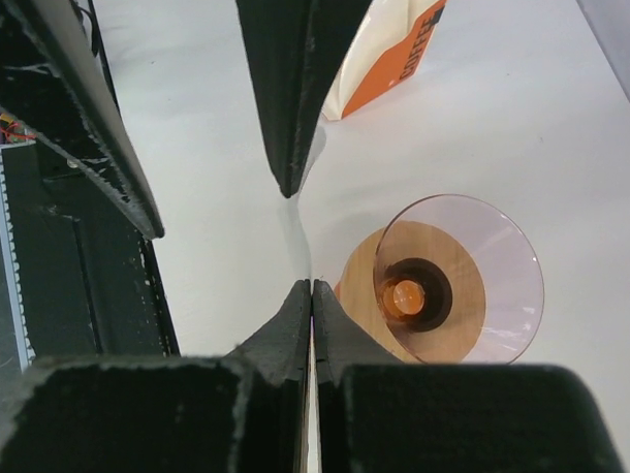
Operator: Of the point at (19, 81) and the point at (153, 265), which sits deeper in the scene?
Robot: The point at (153, 265) is further.
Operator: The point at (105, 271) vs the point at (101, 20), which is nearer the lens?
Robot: The point at (105, 271) is the nearer one.
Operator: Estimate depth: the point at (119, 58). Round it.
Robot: 49 cm or so.
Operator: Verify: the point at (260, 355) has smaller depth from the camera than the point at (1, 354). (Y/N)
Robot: Y
